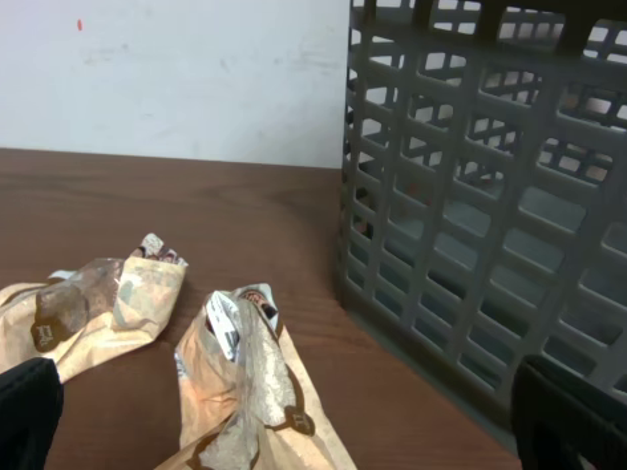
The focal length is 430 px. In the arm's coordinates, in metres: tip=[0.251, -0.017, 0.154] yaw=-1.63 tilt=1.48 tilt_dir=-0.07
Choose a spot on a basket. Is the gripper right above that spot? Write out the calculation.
Basket: at (514, 233)
Going straight down, the gripper lands: below the image
Gap right in the image ~ 0.127 m
Gap up in the image ~ 0.119 m
Image right, in the arm's axes = (cos(yaw), sin(yaw)) = (cos(-1.63), sin(-1.63)) = (-0.059, -0.998)
Image up, in the arm's axes = (-sin(yaw), cos(yaw)) = (0.998, -0.059)
Move = gap right * image right + gap up * image up = 0.127 * (-0.059, -0.998) + 0.119 * (0.998, -0.059) = (0.111, -0.134) m
New position = tip + move = (0.251, -0.017) + (0.111, -0.134) = (0.362, -0.151) m
Length of the move = sqrt(0.111**2 + (-0.134)**2) = 0.174 m
Lined up (within 0.02 m)? 0.174 >= 0.02, so no
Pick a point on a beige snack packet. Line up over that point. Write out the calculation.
Beige snack packet: at (83, 319)
Going straight down, the gripper lands: below the image
Gap right in the image ~ -0.117 m
Gap up in the image ~ 0.160 m
Image right, in the arm's axes = (cos(yaw), sin(yaw)) = (cos(-1.63), sin(-1.63)) = (-0.059, -0.998)
Image up, in the arm's axes = (-sin(yaw), cos(yaw)) = (0.998, -0.059)
Move = gap right * image right + gap up * image up = -0.117 * (-0.059, -0.998) + 0.160 * (0.998, -0.059) = (0.167, 0.107) m
New position = tip + move = (0.251, -0.017) + (0.167, 0.107) = (0.418, 0.090) m
Length of the move = sqrt(0.167**2 + 0.107**2) = 0.198 m
Lined up already (within 0.02 m)? 0.198 >= 0.02, so no
